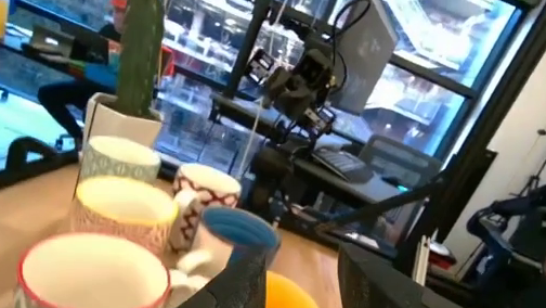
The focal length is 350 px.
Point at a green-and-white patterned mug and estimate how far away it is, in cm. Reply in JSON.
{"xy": [117, 157], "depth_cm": 39.9}
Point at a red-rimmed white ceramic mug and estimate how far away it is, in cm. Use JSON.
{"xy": [95, 283], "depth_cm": 24.6}
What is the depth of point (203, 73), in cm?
343.6
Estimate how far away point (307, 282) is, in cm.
62.8
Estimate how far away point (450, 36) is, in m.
3.365
